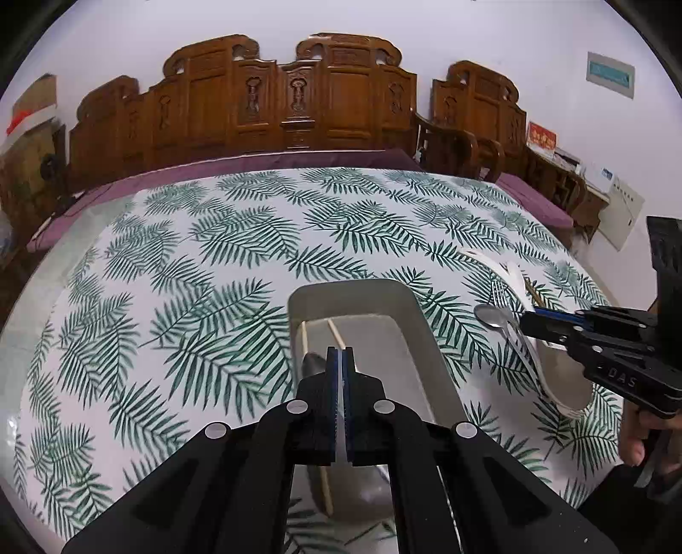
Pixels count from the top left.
The range from the camera to pixel (x=483, y=428) is 20.4 cm.
A straight line from pixel (x=282, y=183) to pixel (x=483, y=428) would be 58.1 cm long.
From the lens, pixel (x=229, y=376) is about 23.2 cm away.
Pixel (x=229, y=376) and pixel (x=251, y=77) are 133.7 cm apart.
